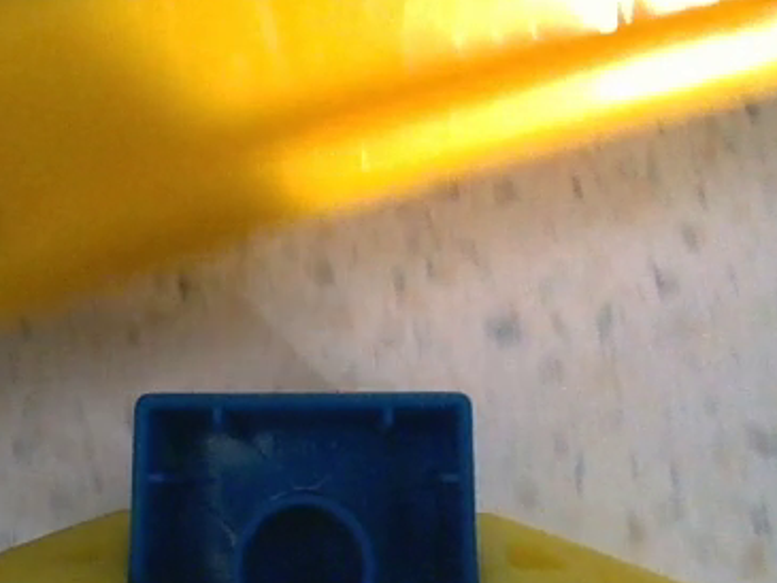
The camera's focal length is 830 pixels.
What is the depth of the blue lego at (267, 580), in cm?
7.2
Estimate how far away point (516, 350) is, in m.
0.102
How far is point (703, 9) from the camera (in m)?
0.073
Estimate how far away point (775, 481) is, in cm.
9.6
